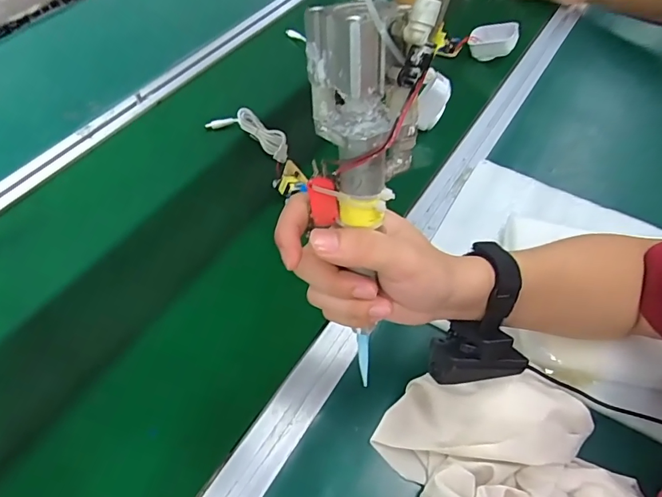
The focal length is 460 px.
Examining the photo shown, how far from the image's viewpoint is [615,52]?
0.830m

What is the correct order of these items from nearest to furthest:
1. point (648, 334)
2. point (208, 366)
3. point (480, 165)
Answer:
1. point (648, 334)
2. point (208, 366)
3. point (480, 165)

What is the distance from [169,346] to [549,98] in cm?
64.4

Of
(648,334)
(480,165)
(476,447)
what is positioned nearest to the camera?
(476,447)

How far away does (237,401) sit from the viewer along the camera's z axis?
0.501 m

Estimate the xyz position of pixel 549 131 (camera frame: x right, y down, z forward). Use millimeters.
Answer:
(305, -162, 640)

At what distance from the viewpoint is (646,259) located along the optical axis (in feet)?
1.271

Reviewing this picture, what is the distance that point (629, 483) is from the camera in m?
0.376

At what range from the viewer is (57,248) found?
0.827 metres

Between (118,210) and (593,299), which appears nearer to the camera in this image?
(593,299)

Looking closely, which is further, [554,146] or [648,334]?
[554,146]

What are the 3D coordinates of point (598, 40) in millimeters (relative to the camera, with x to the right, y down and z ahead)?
(491, -381, 845)

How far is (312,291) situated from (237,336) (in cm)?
24.1

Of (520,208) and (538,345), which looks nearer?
(538,345)

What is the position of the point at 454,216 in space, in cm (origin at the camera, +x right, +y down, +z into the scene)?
(14.6, -3.7, 54.1)

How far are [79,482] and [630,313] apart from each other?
0.513 meters

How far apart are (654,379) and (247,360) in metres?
0.393

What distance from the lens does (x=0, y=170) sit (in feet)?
2.542

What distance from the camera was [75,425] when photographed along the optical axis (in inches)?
17.43

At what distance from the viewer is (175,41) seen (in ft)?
3.311

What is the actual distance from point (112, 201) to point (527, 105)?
2.339 ft

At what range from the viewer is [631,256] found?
15.40 inches

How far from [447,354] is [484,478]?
0.352 feet
